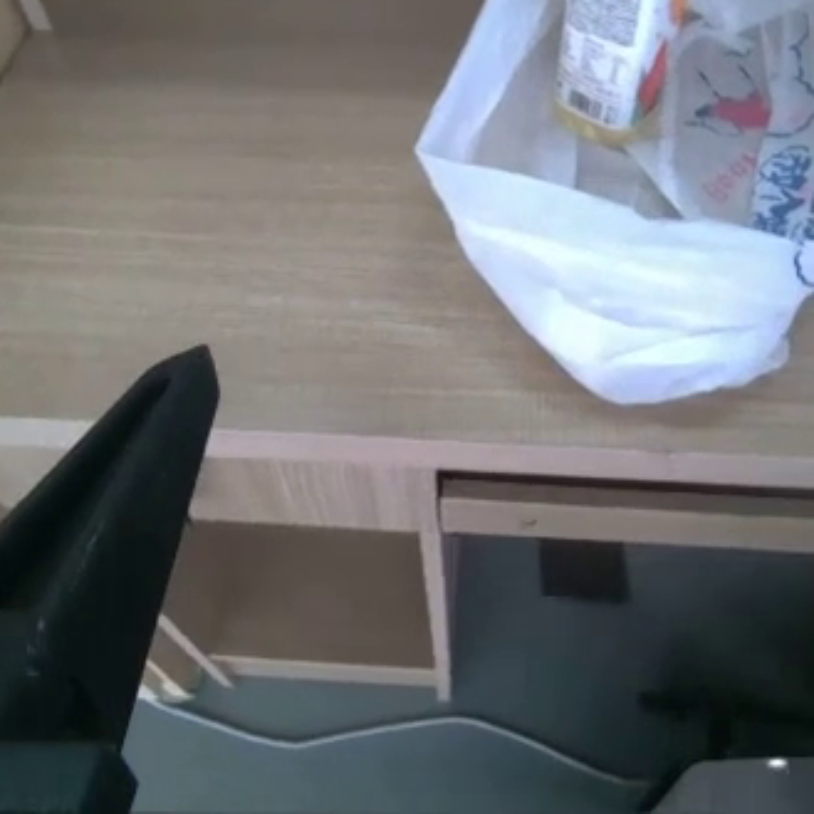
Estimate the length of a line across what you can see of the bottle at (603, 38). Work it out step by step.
Real span ≈ 6.3 cm
Edges: (562, 34), (670, 47)
Apparent span = √((670 - 562)² + (47 - 34)²) = 109 px
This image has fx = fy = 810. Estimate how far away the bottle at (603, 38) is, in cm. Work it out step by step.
Depth = focal length × real span / apparent span = 810 × 6.3 / 109 = 46.8 cm
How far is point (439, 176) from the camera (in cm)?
39.4
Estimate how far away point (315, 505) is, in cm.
50.7
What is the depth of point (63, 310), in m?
0.440
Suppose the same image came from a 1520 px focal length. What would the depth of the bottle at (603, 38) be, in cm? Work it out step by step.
Depth = focal length × real span / apparent span = 1520 × 6.3 / 109 = 87.9 cm
